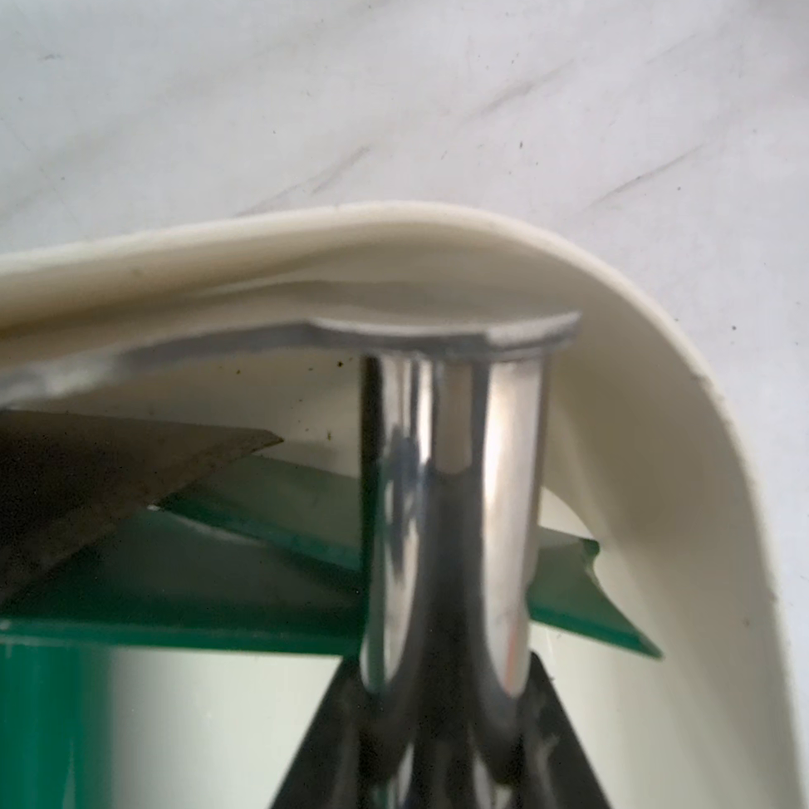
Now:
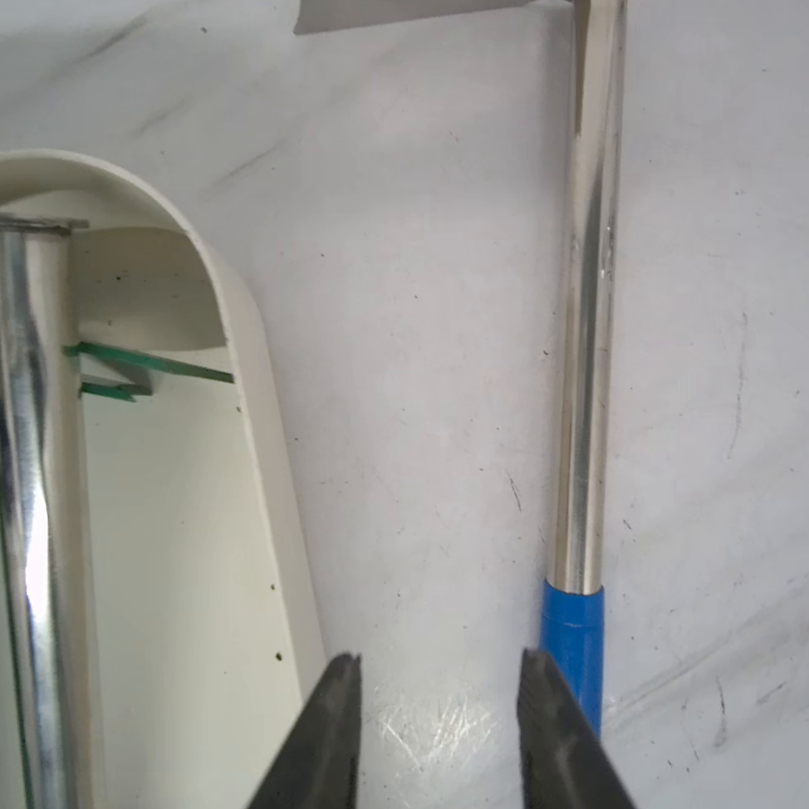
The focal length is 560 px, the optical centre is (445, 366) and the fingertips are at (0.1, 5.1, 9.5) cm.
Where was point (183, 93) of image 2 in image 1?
[562, 54]
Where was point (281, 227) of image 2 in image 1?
[680, 279]
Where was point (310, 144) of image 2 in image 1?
[736, 157]
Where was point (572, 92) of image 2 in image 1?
out of view
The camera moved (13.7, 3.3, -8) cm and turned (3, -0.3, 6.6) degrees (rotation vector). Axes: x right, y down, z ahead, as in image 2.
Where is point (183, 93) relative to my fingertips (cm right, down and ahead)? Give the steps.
Match in image 1: (562, 54)
Lens distortion: small
Corrected for the turn = (562, 54) rotated by (-3, 0.3, -6.6) degrees = (528, 80)
Shift in x = 528 - 183 = 345 px
Pixels from centre = 528 - 445 = 83 px
Depth = (focal length * move right - pixels from centre * move ahead) / shift = (560 * 13.7 - 83 * (-8)) / 345 = (7672 - (-664)) / 345 = 8336 / 345 = 24.2 cm
Right of the camera ≈ -11.2 cm
Down from the camera ≈ -11.0 cm
From the fingertips = (right, down, depth) - fingertips = (-11.2, -11.0, 24.2) - (0.1, 5.1, 9.5) = (-11.3, -16.1, 14.7) cm
Between the fingers? no
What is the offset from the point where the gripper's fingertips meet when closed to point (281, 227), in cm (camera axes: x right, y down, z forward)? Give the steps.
Match in image 1: (680, 279)
Lens distortion: small
Corrected for the turn = (680, 279) rotated by (-3, 0.3, -6.6) degrees = (672, 282)
Shift in x = 672 - 281 = 391 px
Pixels from centre = 672 - 445 = 227 px
Depth = (focal length * move right - pixels from centre * move ahead) / shift = (560 * 13.7 - 227 * (-8)) / 391 = (7672 - (-1816)) / 391 = 9488 / 391 = 24.3 cm
Right of the camera ≈ -7.1 cm
Down from the camera ≈ -5.6 cm
From the fingertips = (right, down, depth) - fingertips = (-7.1, -5.6, 24.3) - (0.1, 5.1, 9.5) = (-7.2, -10.7, 14.8) cm
Between the fingers? no
